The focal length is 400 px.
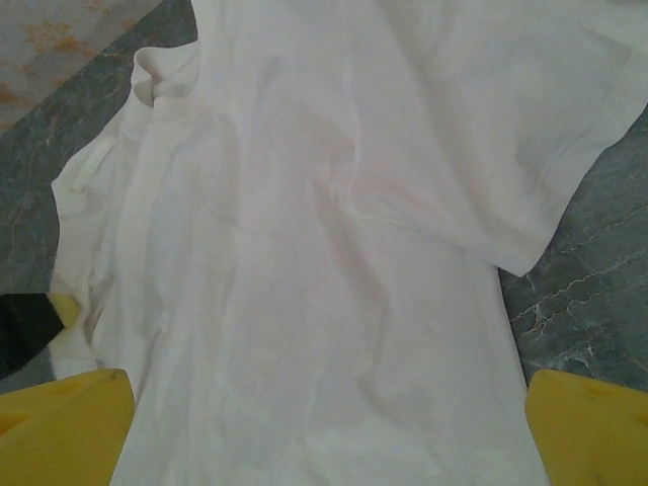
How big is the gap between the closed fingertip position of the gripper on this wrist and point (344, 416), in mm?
209

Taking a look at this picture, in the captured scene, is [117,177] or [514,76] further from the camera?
[117,177]

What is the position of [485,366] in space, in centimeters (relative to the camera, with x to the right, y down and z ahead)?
(9.4, 7.5, 23.5)

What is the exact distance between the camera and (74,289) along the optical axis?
17.64 inches

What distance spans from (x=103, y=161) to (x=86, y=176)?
0.115ft

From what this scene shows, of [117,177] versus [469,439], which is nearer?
[469,439]

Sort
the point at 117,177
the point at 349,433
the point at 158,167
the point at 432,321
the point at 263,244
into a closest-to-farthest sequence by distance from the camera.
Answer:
the point at 432,321 → the point at 349,433 → the point at 263,244 → the point at 158,167 → the point at 117,177

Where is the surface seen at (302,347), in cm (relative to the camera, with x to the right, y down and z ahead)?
(-2.0, 8.1, 29.8)

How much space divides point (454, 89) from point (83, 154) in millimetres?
397

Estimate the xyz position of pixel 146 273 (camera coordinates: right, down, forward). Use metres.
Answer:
(-0.179, 0.034, 0.387)

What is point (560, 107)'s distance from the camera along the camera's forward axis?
21.6 cm

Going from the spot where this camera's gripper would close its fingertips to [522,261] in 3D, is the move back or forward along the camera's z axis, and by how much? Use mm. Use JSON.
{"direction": "forward", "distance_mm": 131}

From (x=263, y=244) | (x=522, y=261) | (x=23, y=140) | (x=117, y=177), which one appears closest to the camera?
(x=522, y=261)

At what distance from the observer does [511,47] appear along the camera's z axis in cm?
22.8

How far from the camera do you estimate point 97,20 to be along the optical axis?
0.392 m

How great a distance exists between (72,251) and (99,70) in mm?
205

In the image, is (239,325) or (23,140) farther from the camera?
(23,140)

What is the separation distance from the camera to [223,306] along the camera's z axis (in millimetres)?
337

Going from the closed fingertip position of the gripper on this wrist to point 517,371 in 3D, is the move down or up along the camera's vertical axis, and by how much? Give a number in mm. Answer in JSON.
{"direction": "down", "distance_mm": 40}

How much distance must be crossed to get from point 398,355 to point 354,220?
0.096 meters

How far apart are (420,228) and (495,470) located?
15.1cm

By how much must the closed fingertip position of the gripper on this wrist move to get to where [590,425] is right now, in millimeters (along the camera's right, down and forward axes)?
(48, -1, -21)

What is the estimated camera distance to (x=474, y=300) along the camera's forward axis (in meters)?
0.238

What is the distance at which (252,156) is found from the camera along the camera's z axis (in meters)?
0.322

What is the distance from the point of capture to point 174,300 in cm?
36.8

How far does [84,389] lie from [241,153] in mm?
270

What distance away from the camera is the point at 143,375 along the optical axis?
1.279 ft
